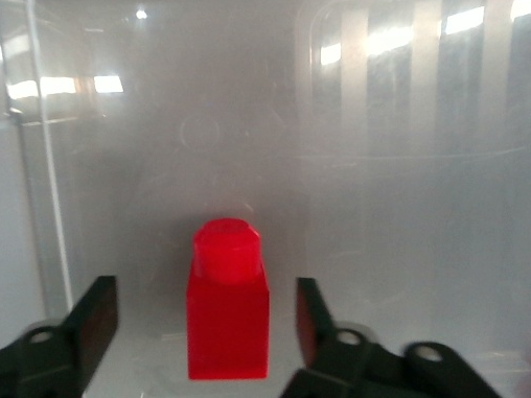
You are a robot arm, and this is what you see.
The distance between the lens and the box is 173 millimeters.
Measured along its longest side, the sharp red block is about 61 millimeters.
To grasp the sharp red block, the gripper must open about 31 millimeters.
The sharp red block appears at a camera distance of 149 millimeters.
